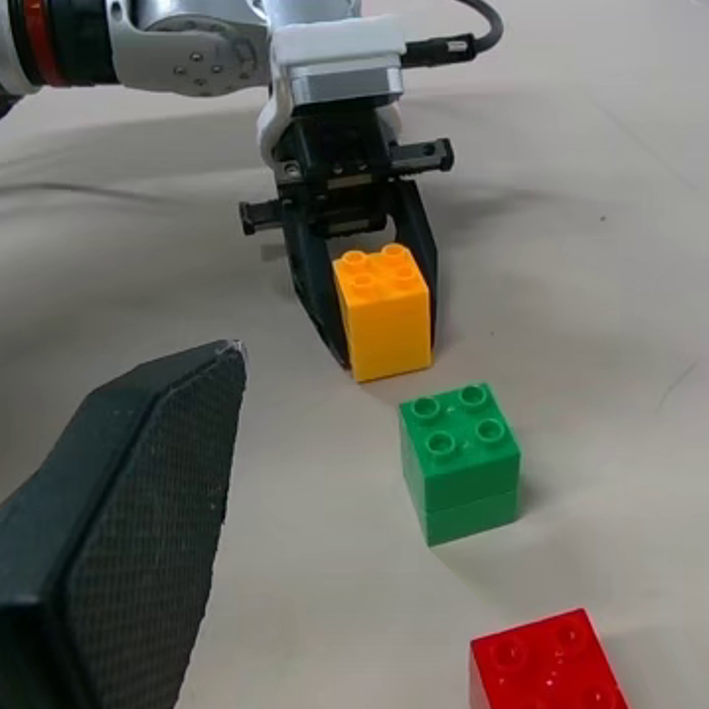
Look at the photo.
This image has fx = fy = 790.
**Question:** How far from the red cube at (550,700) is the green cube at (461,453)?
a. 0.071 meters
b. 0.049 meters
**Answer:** a

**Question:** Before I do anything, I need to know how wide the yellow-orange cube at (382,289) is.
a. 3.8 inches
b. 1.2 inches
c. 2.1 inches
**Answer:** b

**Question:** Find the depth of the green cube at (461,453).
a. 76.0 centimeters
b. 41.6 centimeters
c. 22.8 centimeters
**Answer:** c

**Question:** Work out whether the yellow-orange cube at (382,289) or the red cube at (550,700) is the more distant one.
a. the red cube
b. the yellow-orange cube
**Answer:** b

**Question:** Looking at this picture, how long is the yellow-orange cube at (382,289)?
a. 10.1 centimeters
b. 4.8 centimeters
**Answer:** b

